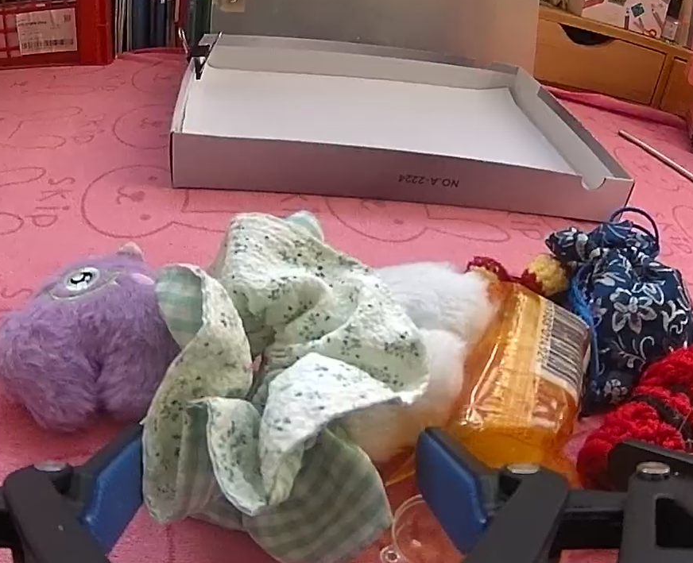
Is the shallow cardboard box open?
Yes, it's open.

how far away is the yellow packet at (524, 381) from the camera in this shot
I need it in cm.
19.4

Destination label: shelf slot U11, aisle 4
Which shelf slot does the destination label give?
Slot U11

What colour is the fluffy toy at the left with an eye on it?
Purple

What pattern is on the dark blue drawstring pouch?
It has a pattern of pale flowers and leaves.

